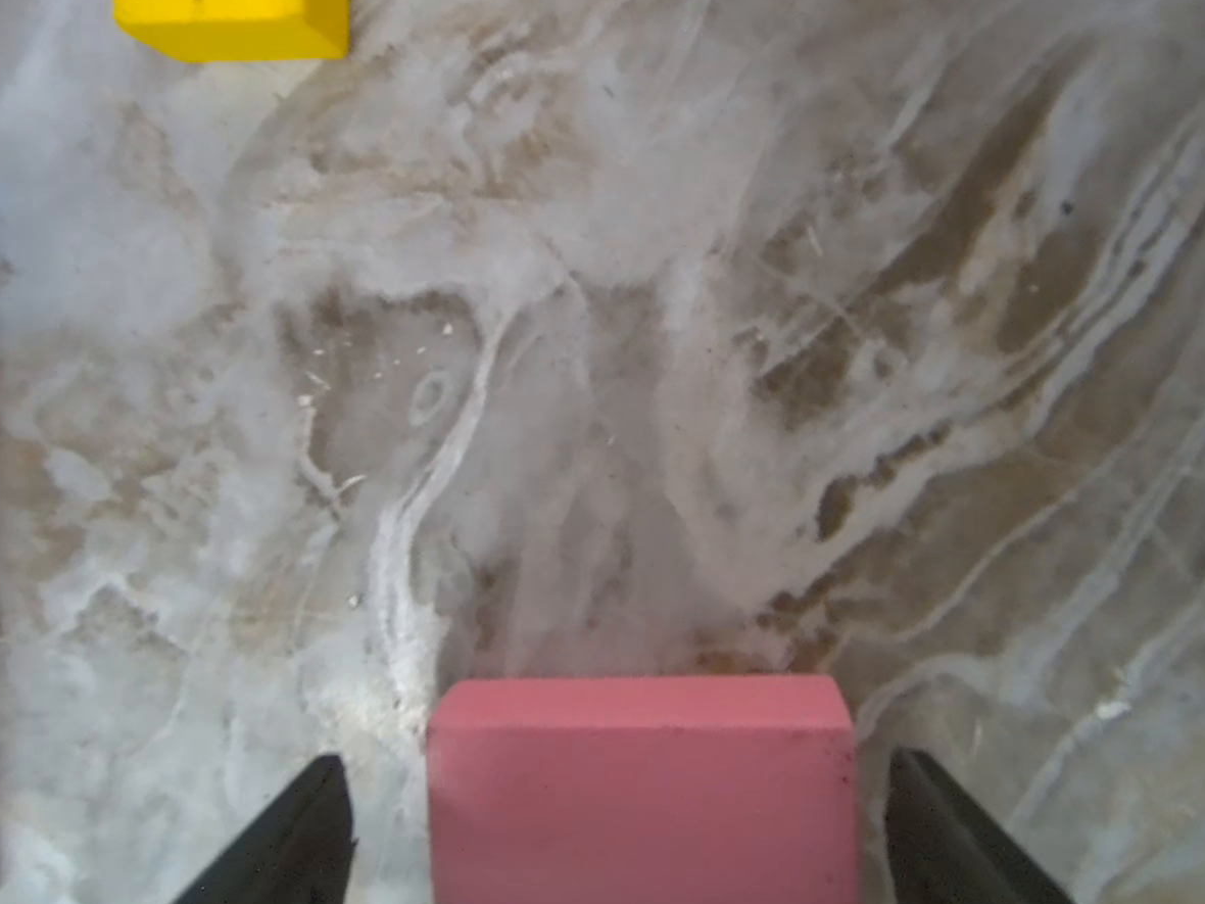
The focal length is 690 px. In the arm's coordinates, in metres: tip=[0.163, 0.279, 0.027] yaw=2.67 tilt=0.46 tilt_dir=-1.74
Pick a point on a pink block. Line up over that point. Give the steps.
Pink block: pixel (642, 810)
Going straight down, the gripper lands at: (627, 792)
Gap right in the image ≈ 0.002 m
Gap up in the image ≈ -0.002 m
Image right, in the arm's axes = (cos(yaw), sin(yaw)) = (cos(2.67), sin(2.67)) = (-0.891, 0.454)
Image up, in the arm's axes = (-sin(yaw), cos(yaw)) = (-0.454, -0.891)
Move = gap right × image right + gap up × image up = 0.002 × (-0.891, 0.454) + (-0.002) × (-0.454, -0.891) = (-0.001, 0.003) m
New position = tip + move = (0.163, 0.279) + (-0.001, 0.003) = (0.162, 0.282) m
Length of the move = √((-0.001)² + 0.003²) = 0.003 m
Lined up before moving (within 0.02 m)? 0.003 < 0.02, so yes
